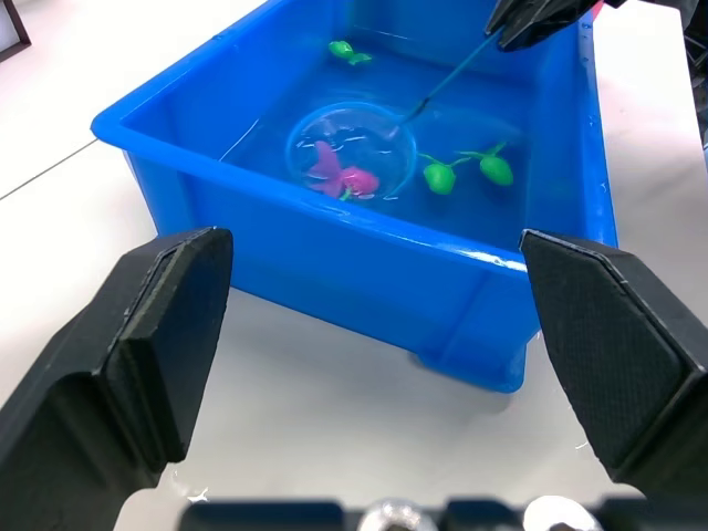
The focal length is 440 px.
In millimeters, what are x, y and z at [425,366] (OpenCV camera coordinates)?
(36, 50, 210)

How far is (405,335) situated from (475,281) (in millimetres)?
58

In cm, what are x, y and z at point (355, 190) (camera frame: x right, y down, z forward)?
(0.2, -4.0, 24.0)

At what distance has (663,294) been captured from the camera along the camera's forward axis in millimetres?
64

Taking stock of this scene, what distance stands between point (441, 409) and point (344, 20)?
31.3 cm

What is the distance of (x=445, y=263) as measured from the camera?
153 millimetres

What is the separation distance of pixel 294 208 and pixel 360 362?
0.091 metres

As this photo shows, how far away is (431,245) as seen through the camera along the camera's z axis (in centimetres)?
14.4

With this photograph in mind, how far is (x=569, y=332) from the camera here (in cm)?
7.9

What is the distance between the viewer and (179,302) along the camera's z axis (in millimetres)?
65

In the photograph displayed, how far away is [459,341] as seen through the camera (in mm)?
188

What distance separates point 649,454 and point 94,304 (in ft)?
0.271

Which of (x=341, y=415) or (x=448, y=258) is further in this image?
(x=341, y=415)

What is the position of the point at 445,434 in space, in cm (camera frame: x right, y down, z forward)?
(4.1, 7.6, 19.1)

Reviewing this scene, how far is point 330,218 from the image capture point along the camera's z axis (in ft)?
0.488

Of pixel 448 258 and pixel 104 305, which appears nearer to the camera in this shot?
pixel 104 305

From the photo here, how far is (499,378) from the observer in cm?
20.1

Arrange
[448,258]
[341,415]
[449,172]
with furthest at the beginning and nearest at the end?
[449,172] → [341,415] → [448,258]

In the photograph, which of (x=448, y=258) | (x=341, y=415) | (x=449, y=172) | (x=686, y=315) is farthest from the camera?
(x=449, y=172)

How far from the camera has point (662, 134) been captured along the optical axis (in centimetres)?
36.8

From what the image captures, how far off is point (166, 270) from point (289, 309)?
15.6 cm

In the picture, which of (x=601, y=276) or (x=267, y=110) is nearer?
(x=601, y=276)

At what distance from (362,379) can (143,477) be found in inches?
5.70
